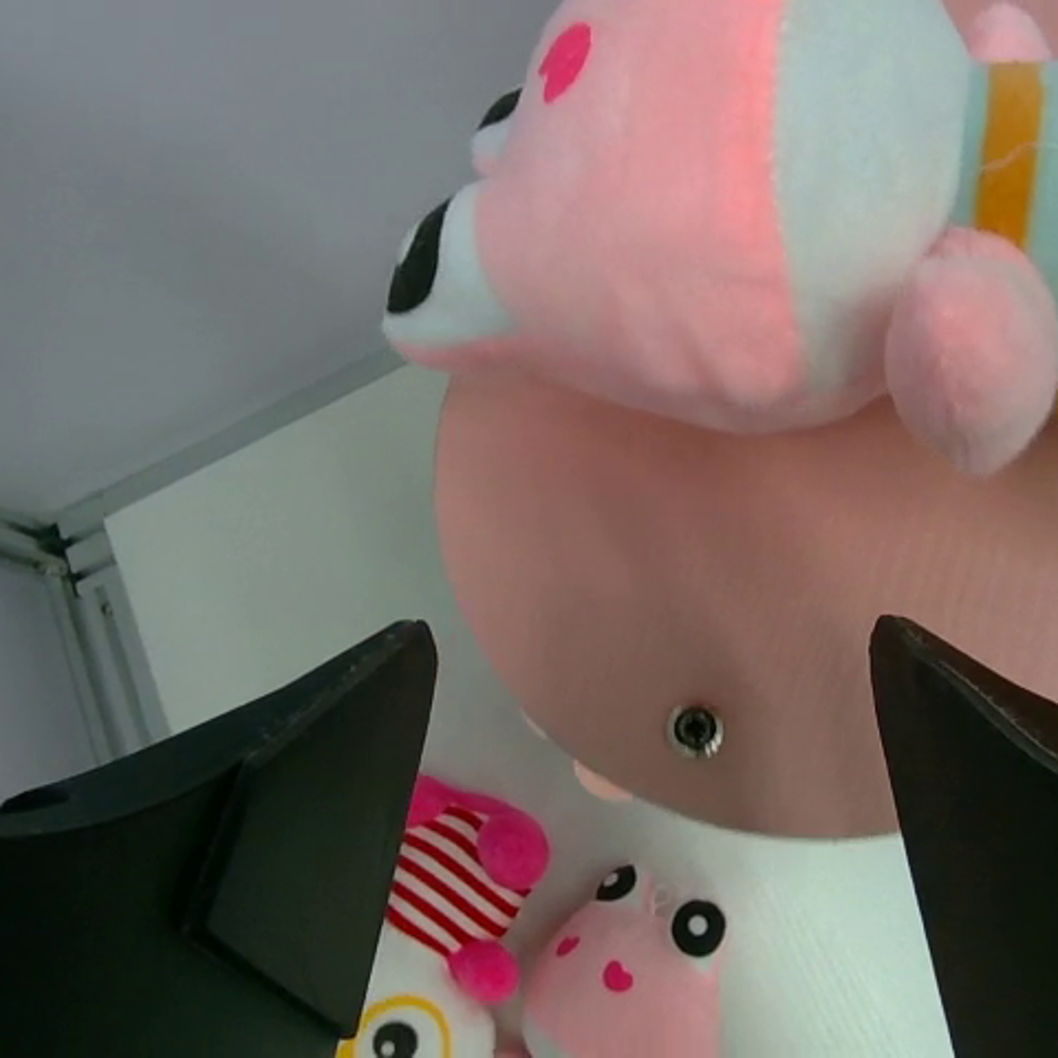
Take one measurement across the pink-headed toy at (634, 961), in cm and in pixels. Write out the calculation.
Real size ≈ 9.6 cm
Edge pixels: (536, 961), (719, 961)
Size in the image = 719 - 536 = 183 px
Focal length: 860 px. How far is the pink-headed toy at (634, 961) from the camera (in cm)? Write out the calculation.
Distance from the camera = focal length · real size / size in the image = 860 · 9.6 / 183 = 45.1 cm
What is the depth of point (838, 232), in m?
0.132
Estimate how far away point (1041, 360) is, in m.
0.132
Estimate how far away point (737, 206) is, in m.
0.131
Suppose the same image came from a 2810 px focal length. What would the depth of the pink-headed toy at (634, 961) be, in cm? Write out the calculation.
Distance from the camera = focal length · real size / size in the image = 2810 · 9.6 / 183 = 147.4 cm
